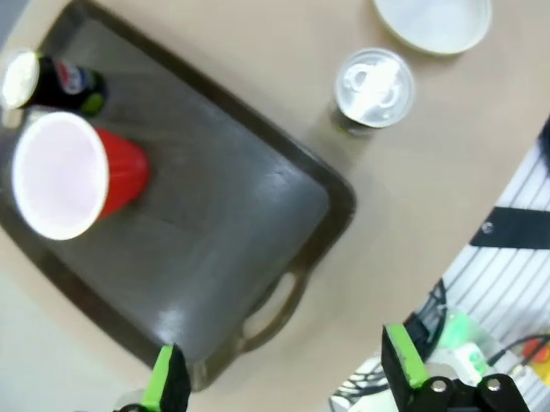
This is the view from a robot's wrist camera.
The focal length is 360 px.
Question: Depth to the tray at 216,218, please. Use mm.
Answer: 349 millimetres

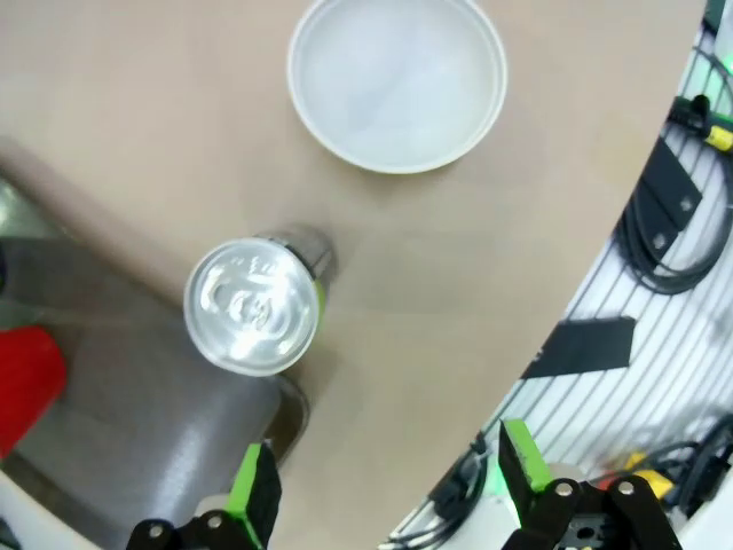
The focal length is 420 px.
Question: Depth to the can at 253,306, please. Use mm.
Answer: 121 millimetres

